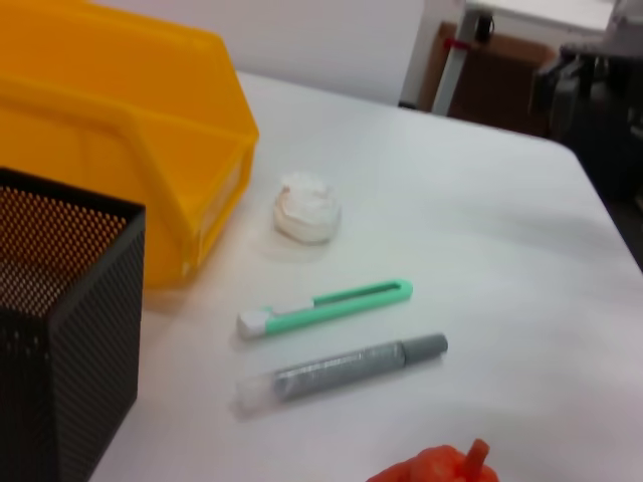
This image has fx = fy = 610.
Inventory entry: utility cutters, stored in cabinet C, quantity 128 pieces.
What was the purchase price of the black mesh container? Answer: The price of the black mesh container cannot be determined from the photo.
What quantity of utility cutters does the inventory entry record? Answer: The inventory entry records 128 pieces.
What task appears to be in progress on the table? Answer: The task appears to be the sorting or tidying of small items on the table, possibly into the containers.
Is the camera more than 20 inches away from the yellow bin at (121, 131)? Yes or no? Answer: no
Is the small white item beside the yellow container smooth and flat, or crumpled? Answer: The small white item is crumpled.
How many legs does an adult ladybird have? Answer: An adult ladybird has six legs.
